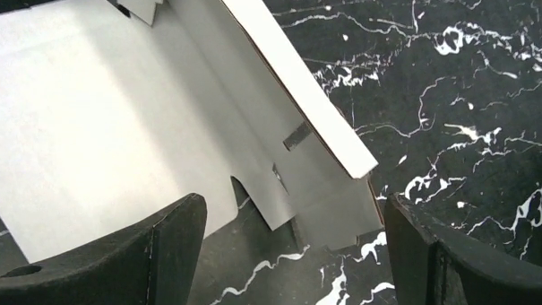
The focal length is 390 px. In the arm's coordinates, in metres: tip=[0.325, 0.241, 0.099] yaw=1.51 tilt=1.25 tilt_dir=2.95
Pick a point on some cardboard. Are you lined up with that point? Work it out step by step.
Cardboard: pixel (107, 117)
Spot straight below the gripper: (240, 235)
Error right in the picture ≈ -0.078 m
Error up in the picture ≈ 0.059 m
Picture right, in the arm's axes = (cos(yaw), sin(yaw)) = (cos(1.51), sin(1.51)) = (0.061, 0.998)
Picture up, in the arm's axes = (-sin(yaw), cos(yaw)) = (-0.998, 0.061)
Move = error right × picture right + error up × picture up = -0.078 × (0.061, 0.998) + 0.059 × (-0.998, 0.061) = (-0.064, -0.074) m
Target = tip + move = (0.325, 0.241) + (-0.064, -0.074) = (0.261, 0.167) m
Length of the move = √((-0.064)² + (-0.074)²) = 0.098 m
Lined up (within 0.02 m)? 0.098 ≥ 0.02, so no
